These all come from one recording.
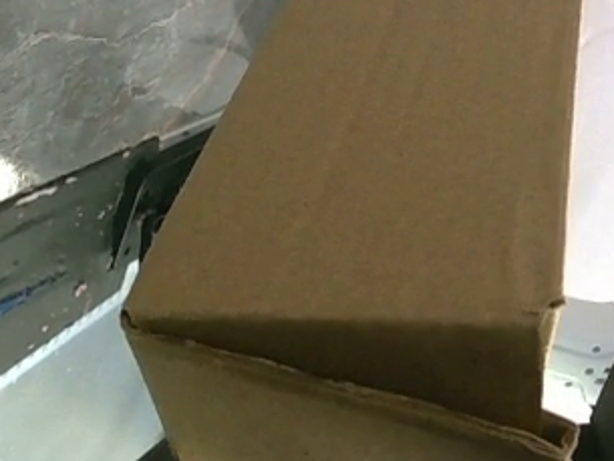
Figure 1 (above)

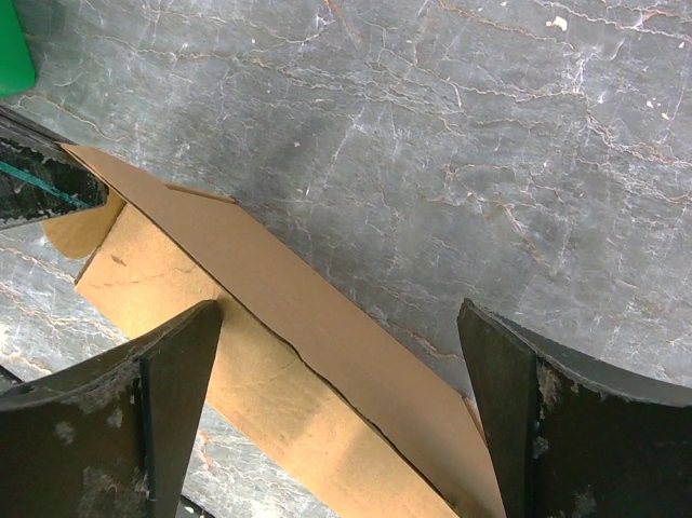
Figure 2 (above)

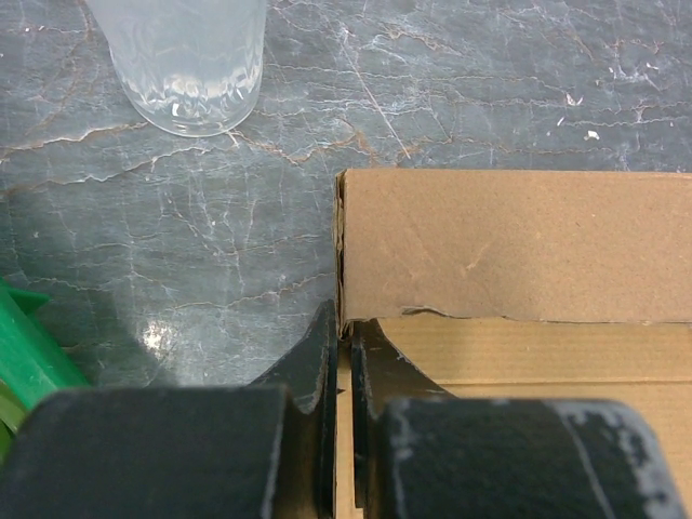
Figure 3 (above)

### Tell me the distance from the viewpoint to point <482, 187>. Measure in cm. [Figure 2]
Judging by eye, point <482, 187> is 23.4 cm from the camera.

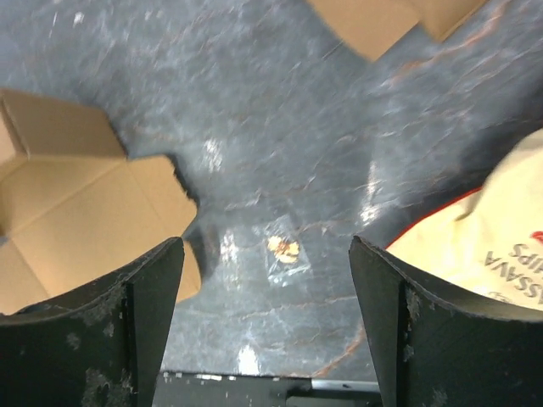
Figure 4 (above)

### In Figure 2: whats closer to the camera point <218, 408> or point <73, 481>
Point <218, 408> and point <73, 481> differ in depth, and the closer of them is point <73, 481>.

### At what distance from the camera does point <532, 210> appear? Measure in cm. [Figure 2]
Point <532, 210> has a depth from the camera of 23.3 cm.

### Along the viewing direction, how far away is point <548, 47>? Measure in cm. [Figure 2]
The image puts point <548, 47> at a depth of 22.6 cm.

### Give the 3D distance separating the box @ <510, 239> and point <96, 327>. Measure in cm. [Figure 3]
The actual distance between the box @ <510, 239> and point <96, 327> is close to 17.0 cm.

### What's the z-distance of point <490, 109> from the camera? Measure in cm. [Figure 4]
The estimated depth of point <490, 109> from the camera is 24.0 cm.

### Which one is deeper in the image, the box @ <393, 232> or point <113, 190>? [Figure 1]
Measured from the camera, the farther of point <113, 190> and the box @ <393, 232> is point <113, 190>.

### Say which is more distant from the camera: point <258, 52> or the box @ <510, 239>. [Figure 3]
Of point <258, 52> and the box @ <510, 239>, the camera is farther from point <258, 52>.

